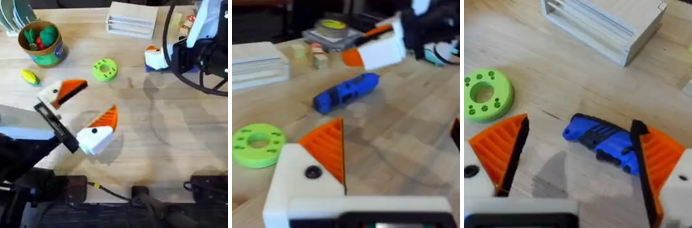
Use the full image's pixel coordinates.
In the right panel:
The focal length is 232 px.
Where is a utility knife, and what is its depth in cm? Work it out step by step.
Position in the image: (602, 143)
Edges: (598, 159), (614, 124)
Apparent size = sqrt((614 - 598)**2 + (159 - 124)**2) = 38 px
Physical size ~ 5.3 cm
Depth = focal length * physical size / apparent size = 232 * 5.3 / 38 = 32.4 cm
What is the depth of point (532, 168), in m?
0.33
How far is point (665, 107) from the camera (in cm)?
36.4
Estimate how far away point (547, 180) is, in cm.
32.6
